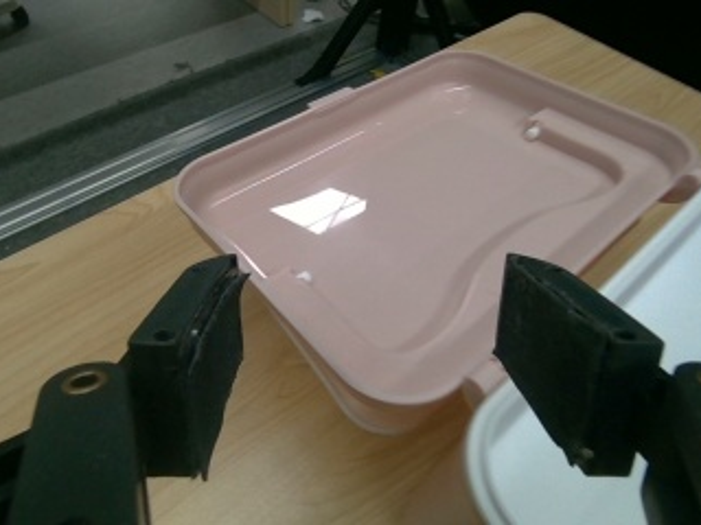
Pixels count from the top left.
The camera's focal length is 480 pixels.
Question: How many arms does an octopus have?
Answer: Eight arms

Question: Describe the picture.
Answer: An open black gripper hovers over a shiny pink plastic lid or tray, with a white-topped container beside it on a wood-grain table.

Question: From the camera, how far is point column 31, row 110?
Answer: 123.4 centimetres

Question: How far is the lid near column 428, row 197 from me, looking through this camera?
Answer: 24.8 centimetres

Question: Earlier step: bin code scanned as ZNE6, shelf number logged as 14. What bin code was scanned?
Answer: The bin code scanned was ZNE6.

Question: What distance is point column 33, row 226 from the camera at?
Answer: 102.8 centimetres

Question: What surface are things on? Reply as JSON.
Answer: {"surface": "light wood-grain table"}

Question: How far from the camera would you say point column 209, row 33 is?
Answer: 152.2 centimetres

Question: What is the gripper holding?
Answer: Nothing, it's open

